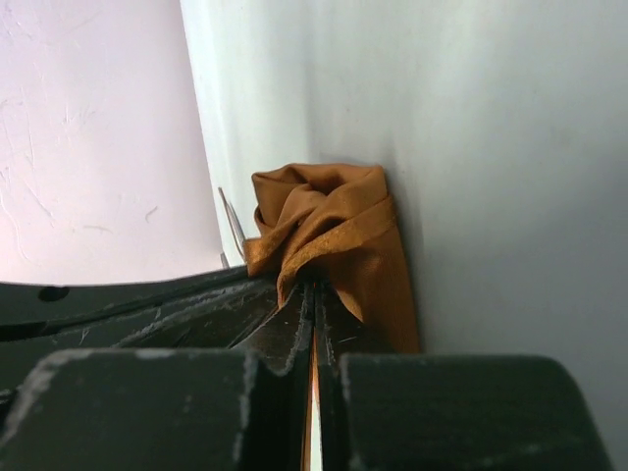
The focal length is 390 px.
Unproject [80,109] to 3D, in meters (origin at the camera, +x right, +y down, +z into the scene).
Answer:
(-0.370, -0.201, 0.592)

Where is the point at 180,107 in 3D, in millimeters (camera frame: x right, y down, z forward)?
(-233, -220, 641)

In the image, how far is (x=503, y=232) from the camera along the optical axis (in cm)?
8.0

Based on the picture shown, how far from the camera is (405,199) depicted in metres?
0.114

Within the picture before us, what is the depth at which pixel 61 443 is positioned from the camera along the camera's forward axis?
3.0 centimetres

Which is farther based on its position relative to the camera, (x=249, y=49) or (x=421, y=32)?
(x=249, y=49)

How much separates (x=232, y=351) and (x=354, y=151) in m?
0.114

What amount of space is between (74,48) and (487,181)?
26.38 inches

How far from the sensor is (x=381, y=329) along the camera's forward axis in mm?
123

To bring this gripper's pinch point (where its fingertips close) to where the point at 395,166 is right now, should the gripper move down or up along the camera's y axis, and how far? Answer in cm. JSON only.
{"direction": "up", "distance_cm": 3.8}

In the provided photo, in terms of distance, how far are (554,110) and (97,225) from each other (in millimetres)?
756

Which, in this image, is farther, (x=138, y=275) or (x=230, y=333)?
(x=138, y=275)

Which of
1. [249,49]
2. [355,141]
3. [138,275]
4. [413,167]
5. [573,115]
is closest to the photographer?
[573,115]

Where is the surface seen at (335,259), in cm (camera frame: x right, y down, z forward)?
(0.6, 0.7, 12.9)

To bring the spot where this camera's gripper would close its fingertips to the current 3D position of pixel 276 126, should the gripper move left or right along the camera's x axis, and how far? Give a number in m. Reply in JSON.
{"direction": "left", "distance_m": 0.024}

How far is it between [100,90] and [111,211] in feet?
0.671

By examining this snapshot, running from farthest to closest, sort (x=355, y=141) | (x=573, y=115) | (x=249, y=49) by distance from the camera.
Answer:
(x=249, y=49)
(x=355, y=141)
(x=573, y=115)

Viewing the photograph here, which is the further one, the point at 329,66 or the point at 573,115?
the point at 329,66

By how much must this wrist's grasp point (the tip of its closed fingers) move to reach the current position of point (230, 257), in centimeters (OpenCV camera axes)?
(-14.7, 1.6, 49.7)

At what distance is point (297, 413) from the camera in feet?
0.180

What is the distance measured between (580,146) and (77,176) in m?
0.730

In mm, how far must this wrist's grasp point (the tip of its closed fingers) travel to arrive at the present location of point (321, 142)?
61

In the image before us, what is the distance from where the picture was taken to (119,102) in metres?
0.606

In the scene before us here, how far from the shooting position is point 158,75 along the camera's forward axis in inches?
23.94

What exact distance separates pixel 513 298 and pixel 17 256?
0.806 m

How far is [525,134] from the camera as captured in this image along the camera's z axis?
0.070m

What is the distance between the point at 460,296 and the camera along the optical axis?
3.90 inches
